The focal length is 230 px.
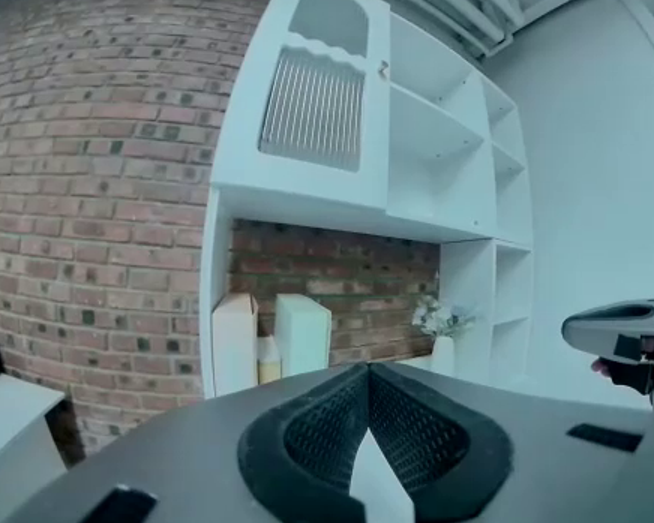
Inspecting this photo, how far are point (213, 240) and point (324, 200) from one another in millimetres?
185

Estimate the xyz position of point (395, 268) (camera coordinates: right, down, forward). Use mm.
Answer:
(245, 28, 792)

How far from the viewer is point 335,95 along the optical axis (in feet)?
1.247

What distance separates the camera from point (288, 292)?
0.669 metres

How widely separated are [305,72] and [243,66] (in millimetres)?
115

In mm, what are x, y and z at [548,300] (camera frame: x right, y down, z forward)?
(1046, 205, 774)

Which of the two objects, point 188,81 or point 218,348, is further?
point 188,81

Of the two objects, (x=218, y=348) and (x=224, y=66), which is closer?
(x=218, y=348)

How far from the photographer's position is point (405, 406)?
77 mm

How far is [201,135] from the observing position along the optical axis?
582 mm

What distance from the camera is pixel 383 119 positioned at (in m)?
0.403

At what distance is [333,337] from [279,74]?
70.1cm

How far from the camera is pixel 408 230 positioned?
572 millimetres

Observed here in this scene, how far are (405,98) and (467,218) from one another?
414 millimetres

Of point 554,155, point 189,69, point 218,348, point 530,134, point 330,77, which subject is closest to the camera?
point 218,348

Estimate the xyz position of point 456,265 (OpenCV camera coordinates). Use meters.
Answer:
(0.435, 0.018, 0.685)

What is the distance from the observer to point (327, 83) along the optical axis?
1.229 feet

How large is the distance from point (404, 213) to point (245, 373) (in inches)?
16.14

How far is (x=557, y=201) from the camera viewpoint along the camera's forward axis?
0.732m

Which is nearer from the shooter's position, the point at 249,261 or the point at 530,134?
the point at 249,261

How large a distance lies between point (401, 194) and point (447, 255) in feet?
0.903

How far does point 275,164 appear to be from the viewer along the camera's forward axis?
340 mm

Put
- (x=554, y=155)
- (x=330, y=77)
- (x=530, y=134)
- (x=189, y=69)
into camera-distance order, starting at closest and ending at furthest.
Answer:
(x=330, y=77)
(x=189, y=69)
(x=554, y=155)
(x=530, y=134)
